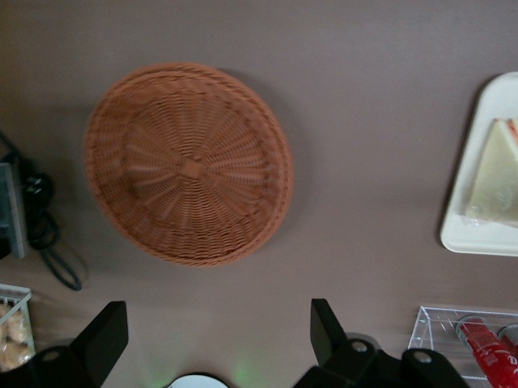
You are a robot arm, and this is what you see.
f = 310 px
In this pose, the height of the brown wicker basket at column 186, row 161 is 2 in.
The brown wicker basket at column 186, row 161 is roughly 11 in across.
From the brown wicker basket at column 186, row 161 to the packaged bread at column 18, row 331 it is 19 in.
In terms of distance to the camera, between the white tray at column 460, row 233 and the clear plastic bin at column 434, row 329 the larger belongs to the clear plastic bin.
